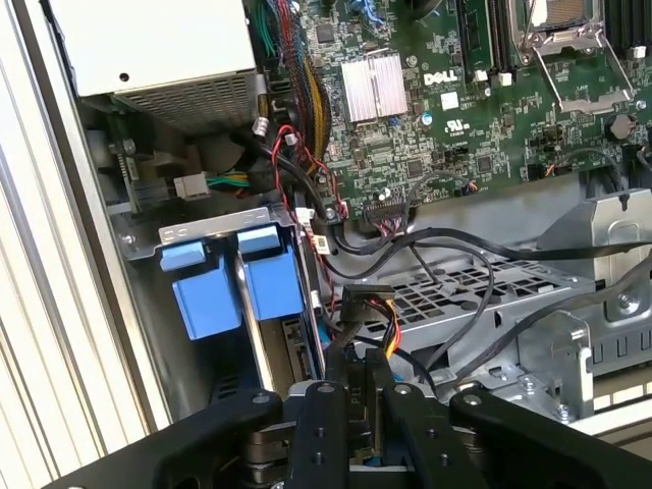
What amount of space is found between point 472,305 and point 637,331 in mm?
122

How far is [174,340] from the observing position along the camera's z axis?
20.1 centimetres

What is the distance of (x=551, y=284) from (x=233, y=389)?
0.22 meters

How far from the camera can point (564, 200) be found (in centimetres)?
35.2

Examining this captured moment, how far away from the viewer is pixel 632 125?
1.093ft

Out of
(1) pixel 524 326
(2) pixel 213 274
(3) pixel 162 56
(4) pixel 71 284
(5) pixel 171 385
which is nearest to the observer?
(3) pixel 162 56

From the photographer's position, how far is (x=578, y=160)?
1.094 feet

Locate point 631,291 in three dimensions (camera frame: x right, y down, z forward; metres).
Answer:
(0.205, 0.029, 0.269)

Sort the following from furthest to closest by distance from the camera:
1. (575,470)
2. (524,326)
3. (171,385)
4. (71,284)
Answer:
(71,284) → (524,326) → (171,385) → (575,470)

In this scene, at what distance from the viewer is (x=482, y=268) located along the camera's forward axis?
330 mm

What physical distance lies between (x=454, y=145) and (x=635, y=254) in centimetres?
14.3

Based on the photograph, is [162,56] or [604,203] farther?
[604,203]

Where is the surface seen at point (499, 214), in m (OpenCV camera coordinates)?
(0.148, -0.030, 0.345)

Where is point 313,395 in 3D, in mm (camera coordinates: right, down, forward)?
(-4, 39, 108)

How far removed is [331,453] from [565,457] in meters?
0.05

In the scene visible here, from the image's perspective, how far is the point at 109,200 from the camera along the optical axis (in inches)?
6.19

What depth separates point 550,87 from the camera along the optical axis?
31.7 cm

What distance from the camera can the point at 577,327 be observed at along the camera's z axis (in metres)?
0.20

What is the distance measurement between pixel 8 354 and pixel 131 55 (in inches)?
11.45

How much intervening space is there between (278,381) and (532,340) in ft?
0.52

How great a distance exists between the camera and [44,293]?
308 mm

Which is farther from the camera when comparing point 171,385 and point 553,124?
point 553,124

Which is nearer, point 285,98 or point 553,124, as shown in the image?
point 285,98
